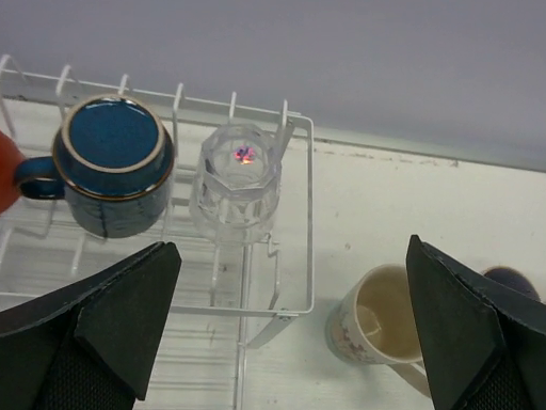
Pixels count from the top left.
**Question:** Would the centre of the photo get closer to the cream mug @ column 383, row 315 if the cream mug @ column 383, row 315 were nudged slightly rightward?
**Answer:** no

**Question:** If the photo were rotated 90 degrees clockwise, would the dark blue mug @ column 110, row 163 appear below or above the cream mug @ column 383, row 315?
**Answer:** above

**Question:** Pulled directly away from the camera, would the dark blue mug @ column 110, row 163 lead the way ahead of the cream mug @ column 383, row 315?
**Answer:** no

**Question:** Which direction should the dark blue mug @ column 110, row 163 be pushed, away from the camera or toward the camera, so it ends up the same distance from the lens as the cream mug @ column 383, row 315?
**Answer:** away from the camera

